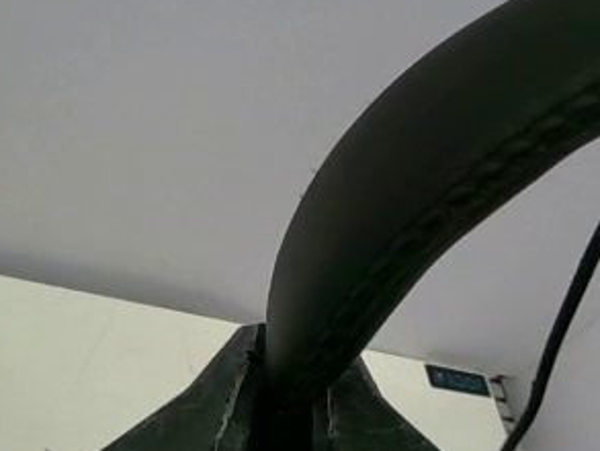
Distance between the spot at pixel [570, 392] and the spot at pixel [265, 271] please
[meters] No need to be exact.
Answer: 0.47 meters
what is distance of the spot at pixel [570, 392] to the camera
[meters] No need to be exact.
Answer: 1.03 meters
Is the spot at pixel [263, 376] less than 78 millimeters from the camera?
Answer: no
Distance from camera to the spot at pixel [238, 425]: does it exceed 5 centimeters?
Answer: yes
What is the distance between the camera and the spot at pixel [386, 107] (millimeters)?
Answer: 104 millimeters
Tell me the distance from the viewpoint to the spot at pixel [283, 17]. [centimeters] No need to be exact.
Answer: 59 centimeters
